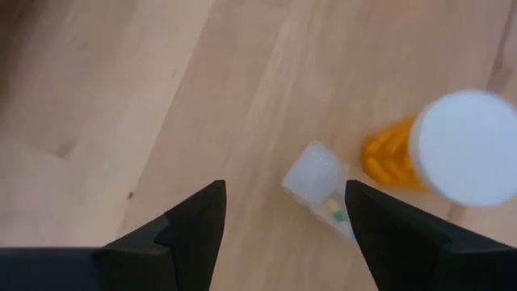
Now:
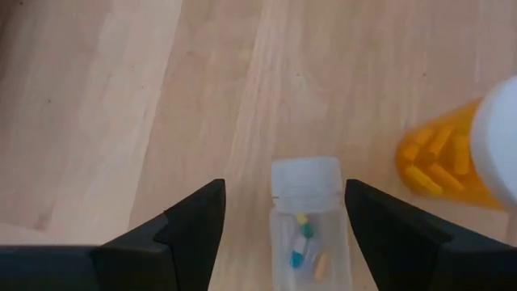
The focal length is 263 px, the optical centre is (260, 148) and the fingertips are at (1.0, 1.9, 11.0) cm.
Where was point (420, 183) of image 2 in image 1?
[375, 171]
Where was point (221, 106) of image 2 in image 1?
[243, 81]
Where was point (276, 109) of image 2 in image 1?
[290, 90]
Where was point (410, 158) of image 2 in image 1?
[372, 151]
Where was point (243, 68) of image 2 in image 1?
[267, 50]
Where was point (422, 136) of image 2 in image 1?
[383, 136]
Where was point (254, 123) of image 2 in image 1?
[269, 100]
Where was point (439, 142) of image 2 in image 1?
[395, 143]
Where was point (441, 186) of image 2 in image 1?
[390, 176]
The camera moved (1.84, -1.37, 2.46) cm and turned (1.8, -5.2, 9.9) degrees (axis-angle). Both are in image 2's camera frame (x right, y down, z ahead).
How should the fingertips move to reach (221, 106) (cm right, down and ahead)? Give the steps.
In image 1: (243, 81)
Lens distortion: small
Corrected for the turn = (243, 81) rotated by (-1.8, 5.2, -9.9) degrees = (256, 92)
Disparity in x = 256 − 221 = 35 px
Pixels from centre = 256 − 260 = -4 px
Depth = (focal length × move right − pixels from centre × move ahead) ÷ disparity = (263 × 1.84 − (-4) × 2.46) ÷ 35 = (483.92 − (-9.84)) ÷ 35 = 493.76 ÷ 35 = 14.1 cm
Right of the camera = (x − centre x) × depth ÷ focal length = (221 − 260) × 14.1 ÷ 263 = -2.1 cm
Down from the camera = (y − centre y) × depth ÷ focal length = (106 − 148) × 14.1 ÷ 263 = -2.3 cm
From the fingertips = (right, down, depth) − fingertips = (-2.1, -2.3, 14.1) − (1.0, 1.9, 11.0) = (-3.1, -4.2, 3.1) cm
Between the fingers? no
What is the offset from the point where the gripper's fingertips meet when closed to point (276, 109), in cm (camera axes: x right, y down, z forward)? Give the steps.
In image 1: (290, 90)
Lens distortion: small
Corrected for the turn = (290, 90) rotated by (-1.8, 5.2, -9.9) degrees = (304, 92)
Disparity in x = 304 − 276 = 28 px
Pixels from centre = 304 − 260 = 44 px
Depth = (focal length × move right − pixels from centre × move ahead) ÷ disparity = (263 × 1.84 − 44 × 2.46) ÷ 28 = (483.92 − 108.24) ÷ 28 = 375.68 ÷ 28 = 13.4 cm
Right of the camera = (x − centre x) × depth ÷ focal length = (276 − 260) × 13.4 ÷ 263 = 0.8 cm
Down from the camera = (y − centre y) × depth ÷ focal length = (109 − 148) × 13.4 ÷ 263 = -2.0 cm
From the fingertips = (right, down, depth) − fingertips = (0.8, -2.0, 13.4) − (1.0, 1.9, 11.0) = (-0.2, -3.9, 2.4) cm
Between the fingers? no
